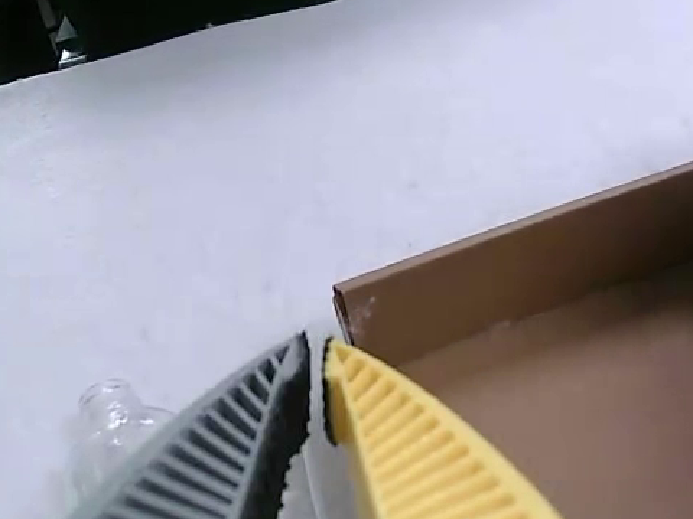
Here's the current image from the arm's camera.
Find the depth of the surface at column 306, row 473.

The depth is 216 mm.

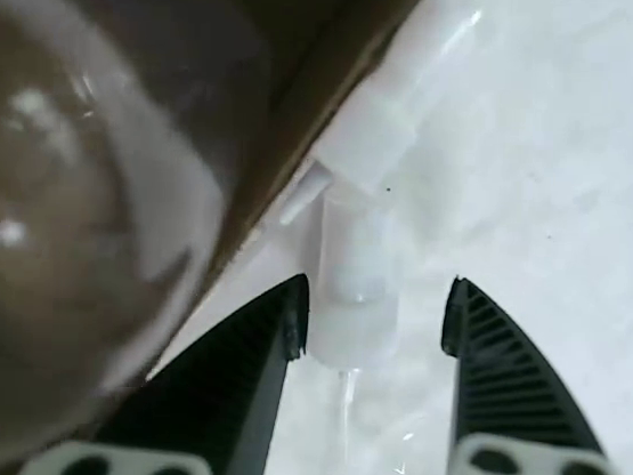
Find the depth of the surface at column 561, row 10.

The depth is 114 mm.

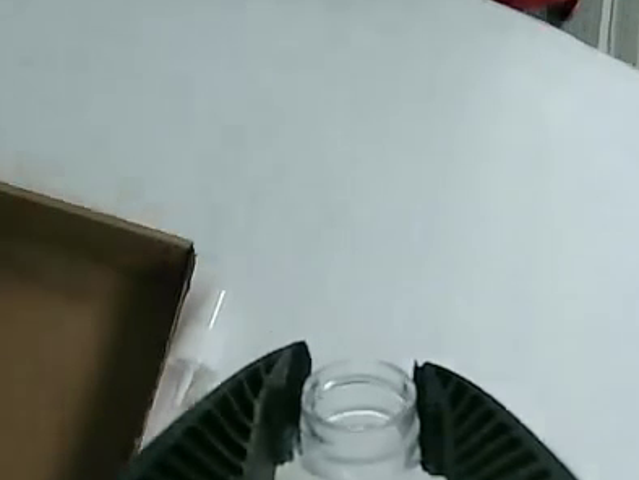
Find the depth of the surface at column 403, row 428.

The depth is 124 mm.

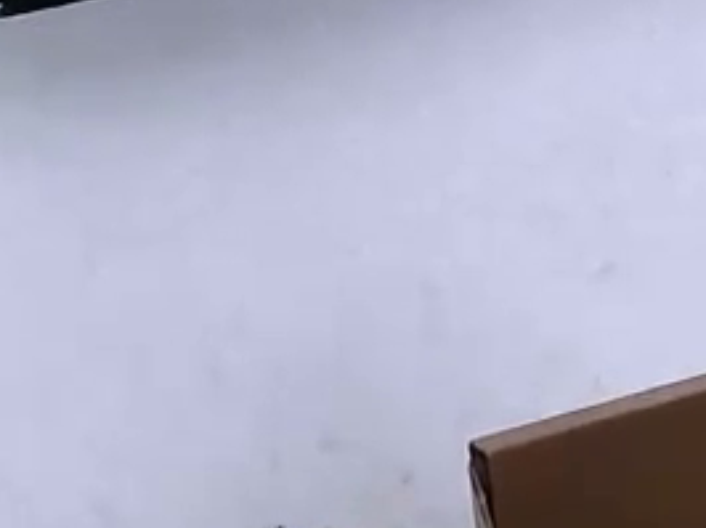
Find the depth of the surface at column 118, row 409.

The depth is 285 mm.

